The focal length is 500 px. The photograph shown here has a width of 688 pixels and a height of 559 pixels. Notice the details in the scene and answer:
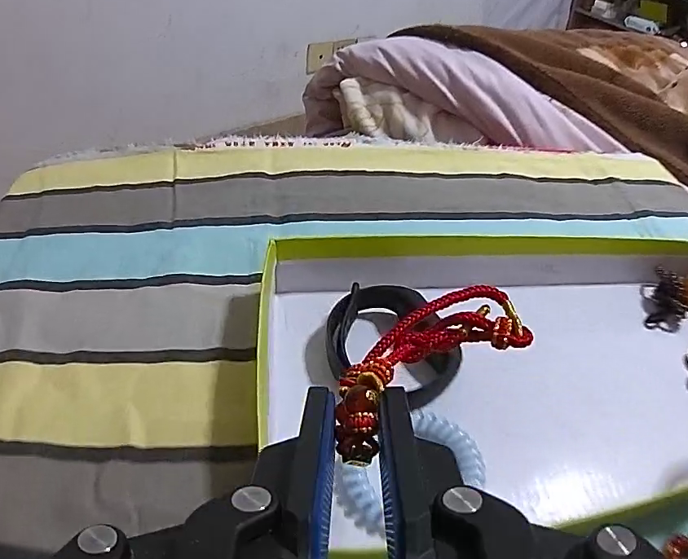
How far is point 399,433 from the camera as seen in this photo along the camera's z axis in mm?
95

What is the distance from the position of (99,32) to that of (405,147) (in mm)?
925

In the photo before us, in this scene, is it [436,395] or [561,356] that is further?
[561,356]

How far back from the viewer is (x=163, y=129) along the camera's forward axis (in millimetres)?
1181

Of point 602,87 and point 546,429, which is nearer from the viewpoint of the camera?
point 546,429

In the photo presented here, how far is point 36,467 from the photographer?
0.168 m

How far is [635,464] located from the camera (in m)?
0.188

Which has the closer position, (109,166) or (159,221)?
(159,221)

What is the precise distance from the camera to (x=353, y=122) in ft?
2.110

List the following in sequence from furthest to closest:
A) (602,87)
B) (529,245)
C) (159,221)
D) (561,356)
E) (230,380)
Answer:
(602,87)
(159,221)
(529,245)
(561,356)
(230,380)

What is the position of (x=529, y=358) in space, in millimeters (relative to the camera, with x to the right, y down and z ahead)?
(91, 40, 234)

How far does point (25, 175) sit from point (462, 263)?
33.5cm

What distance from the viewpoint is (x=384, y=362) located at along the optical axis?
13.2 centimetres

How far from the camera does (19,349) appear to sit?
0.212 m

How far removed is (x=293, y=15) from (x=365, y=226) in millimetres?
1144

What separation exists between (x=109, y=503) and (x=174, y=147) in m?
0.277

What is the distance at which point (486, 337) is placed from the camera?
136mm

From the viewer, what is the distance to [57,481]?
0.166 meters

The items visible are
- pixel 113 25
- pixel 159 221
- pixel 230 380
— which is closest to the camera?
pixel 230 380

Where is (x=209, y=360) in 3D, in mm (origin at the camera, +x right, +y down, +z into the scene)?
(-62, 37, 223)

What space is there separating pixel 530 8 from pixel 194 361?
2173 millimetres

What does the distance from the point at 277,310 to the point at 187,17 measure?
108.0cm

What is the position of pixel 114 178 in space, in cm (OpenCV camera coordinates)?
(-16.8, -7.3, 33.5)
